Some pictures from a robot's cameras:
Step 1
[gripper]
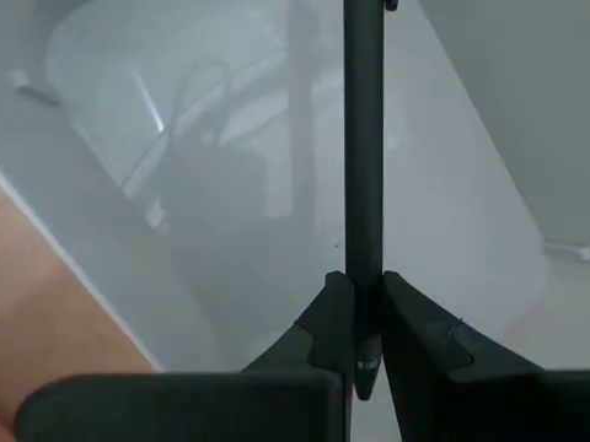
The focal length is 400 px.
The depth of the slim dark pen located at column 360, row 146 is 3.6 inches.
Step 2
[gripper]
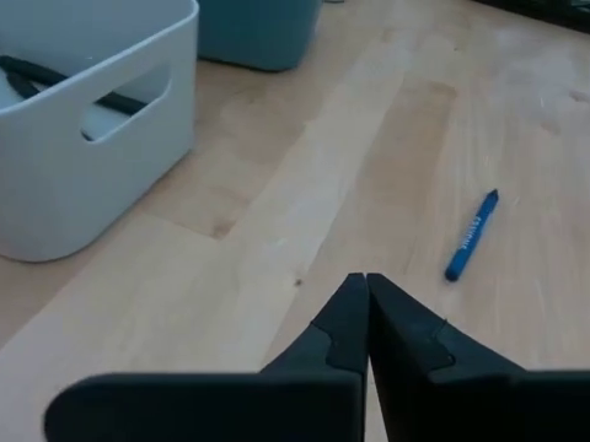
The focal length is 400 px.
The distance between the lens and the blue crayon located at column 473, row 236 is 8.6 inches.
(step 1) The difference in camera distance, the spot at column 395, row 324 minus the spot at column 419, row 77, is -2.2 inches.
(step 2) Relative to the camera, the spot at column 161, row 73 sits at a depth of 9.6 inches.
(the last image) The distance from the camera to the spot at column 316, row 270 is 7.7 inches.
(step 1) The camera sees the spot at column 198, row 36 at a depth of 5.0 inches.
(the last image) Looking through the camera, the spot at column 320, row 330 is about 2.8 inches away.
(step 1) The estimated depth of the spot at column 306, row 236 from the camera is 5.4 inches.
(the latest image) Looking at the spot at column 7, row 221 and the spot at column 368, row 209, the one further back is the spot at column 368, row 209.
